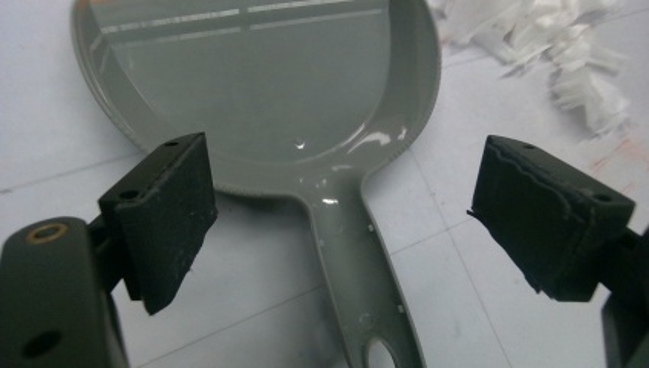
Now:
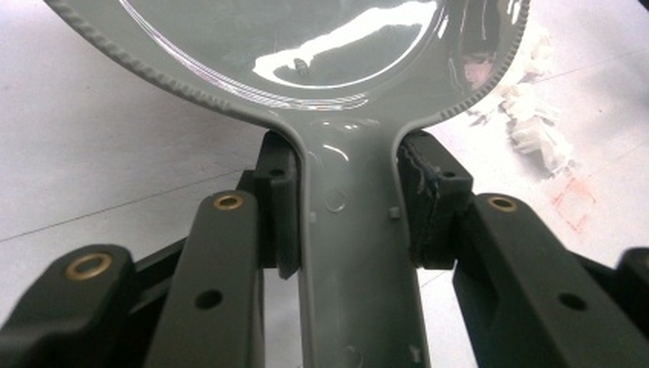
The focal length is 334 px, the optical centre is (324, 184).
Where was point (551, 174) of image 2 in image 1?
[596, 134]
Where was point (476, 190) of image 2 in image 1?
hidden
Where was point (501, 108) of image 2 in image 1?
[545, 55]
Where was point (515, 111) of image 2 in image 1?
[563, 59]
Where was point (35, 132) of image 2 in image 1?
[62, 88]
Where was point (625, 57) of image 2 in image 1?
out of view
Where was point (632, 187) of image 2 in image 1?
out of view
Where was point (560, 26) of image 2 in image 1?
out of view
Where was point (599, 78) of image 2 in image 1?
out of view
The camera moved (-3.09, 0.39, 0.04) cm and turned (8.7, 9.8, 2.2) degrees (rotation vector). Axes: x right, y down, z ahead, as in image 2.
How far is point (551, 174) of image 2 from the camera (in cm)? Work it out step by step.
Match in image 1: (596, 134)
Lens distortion: small
Without the rotation = (596, 134) rotated by (-8.7, -9.8, -2.2) degrees = (508, 180)
Disparity in x = 508 - 551 = -43 px
Pixels from centre = 508 - 324 = 184 px
Depth = (focal length · move right - pixels from centre · move ahead) / disparity = (334 · (-3.09) - 184 · 0.04) / (-43) = (-1032.06 - 7.36) / (-43) = -1039.42 / (-43) = 24.2 cm
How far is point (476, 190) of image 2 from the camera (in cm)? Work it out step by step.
Match in image 1: hidden, so can't triangulate
Depth ≈ 21.4 cm
